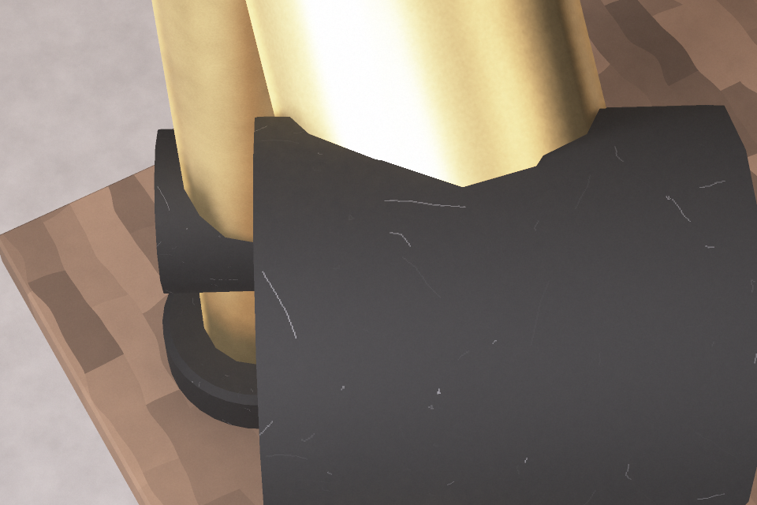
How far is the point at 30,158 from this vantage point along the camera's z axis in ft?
7.134

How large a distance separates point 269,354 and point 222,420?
659 mm

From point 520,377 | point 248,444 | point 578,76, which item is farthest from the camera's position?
point 248,444

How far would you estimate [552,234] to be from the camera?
30.6 centimetres

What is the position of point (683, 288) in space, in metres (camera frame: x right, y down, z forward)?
(0.053, 0.006, 0.305)

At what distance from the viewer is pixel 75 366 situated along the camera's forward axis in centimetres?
97.6

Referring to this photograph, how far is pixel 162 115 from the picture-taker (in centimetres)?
221.3

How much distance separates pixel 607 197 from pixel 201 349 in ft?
2.133

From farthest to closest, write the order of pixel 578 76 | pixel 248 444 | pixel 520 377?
1. pixel 248 444
2. pixel 578 76
3. pixel 520 377

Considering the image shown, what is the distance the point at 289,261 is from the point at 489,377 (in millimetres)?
40

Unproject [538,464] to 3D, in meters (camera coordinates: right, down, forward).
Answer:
(0.029, 0.038, 0.312)

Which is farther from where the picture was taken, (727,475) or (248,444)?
(248,444)

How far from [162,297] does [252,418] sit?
0.338 feet

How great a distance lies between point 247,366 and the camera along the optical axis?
93.8 cm

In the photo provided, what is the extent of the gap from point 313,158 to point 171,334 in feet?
2.112

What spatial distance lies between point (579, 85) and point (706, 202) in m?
0.033

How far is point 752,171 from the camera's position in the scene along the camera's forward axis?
41.54 inches

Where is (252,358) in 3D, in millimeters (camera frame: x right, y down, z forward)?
(-67, 56, 934)

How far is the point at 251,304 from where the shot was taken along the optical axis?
88.7 cm

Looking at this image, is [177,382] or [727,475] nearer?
[727,475]

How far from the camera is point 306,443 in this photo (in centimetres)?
30.6

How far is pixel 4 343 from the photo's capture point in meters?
2.030
